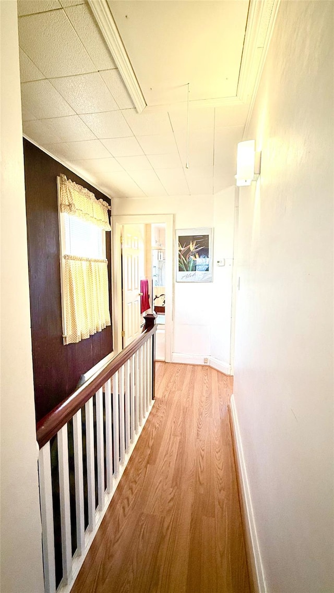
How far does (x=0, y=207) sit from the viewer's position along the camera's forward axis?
554 mm

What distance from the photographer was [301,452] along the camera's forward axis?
0.58 metres

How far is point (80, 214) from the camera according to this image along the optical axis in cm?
269

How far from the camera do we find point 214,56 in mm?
1228

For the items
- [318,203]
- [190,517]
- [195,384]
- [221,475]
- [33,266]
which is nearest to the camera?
[318,203]

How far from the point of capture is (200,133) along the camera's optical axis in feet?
6.08

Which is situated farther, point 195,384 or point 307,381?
point 195,384

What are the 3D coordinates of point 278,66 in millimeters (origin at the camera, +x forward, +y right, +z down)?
(909, 435, -898)

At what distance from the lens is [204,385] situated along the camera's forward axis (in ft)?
9.32

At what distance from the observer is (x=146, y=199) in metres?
3.46

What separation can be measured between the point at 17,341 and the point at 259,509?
119cm

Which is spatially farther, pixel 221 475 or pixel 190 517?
pixel 221 475

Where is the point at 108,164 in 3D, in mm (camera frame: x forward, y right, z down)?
(2465, -621, -1396)

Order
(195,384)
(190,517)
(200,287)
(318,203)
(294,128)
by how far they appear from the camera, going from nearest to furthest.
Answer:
(318,203), (294,128), (190,517), (195,384), (200,287)

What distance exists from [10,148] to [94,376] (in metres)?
1.02

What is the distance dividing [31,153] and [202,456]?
2.85 m

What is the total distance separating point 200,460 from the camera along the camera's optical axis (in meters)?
1.71

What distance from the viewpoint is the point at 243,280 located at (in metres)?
1.74

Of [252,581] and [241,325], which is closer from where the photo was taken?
[252,581]

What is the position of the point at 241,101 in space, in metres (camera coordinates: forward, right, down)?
(1.52, 0.49, -1.27)

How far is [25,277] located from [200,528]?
5.09ft

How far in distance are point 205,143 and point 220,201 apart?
1200 millimetres

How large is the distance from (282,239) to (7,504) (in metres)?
1.10
